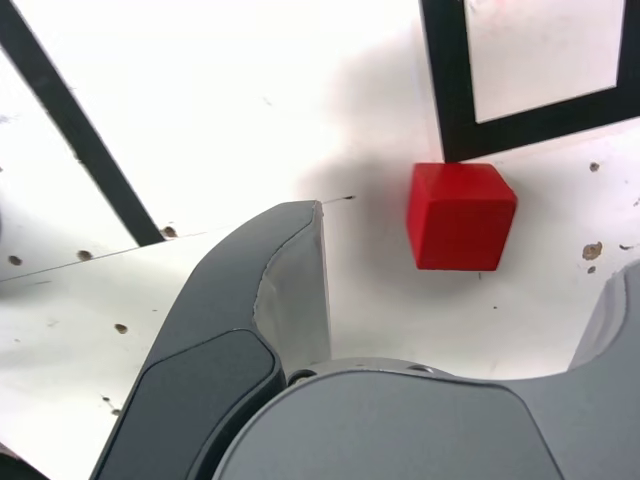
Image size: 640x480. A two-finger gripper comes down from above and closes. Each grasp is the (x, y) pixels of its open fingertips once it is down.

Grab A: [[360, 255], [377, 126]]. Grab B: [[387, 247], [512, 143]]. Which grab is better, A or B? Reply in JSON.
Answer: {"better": "B", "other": "misses"}

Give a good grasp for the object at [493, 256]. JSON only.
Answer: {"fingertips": [[379, 205], [517, 215]]}

